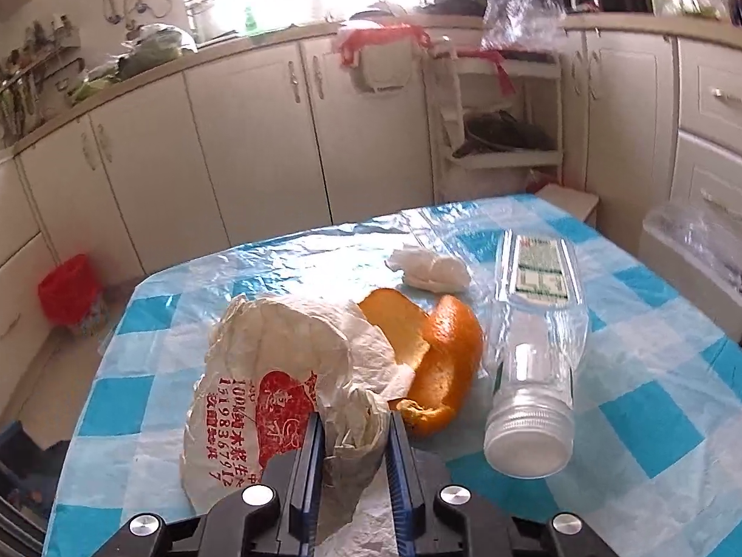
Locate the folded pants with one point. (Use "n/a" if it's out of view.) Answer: n/a
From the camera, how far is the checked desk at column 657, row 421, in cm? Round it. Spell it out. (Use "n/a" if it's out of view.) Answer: Fifteen centimetres.
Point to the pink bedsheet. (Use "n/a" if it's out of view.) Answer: n/a
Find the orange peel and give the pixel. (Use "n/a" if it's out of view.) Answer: column 444, row 354
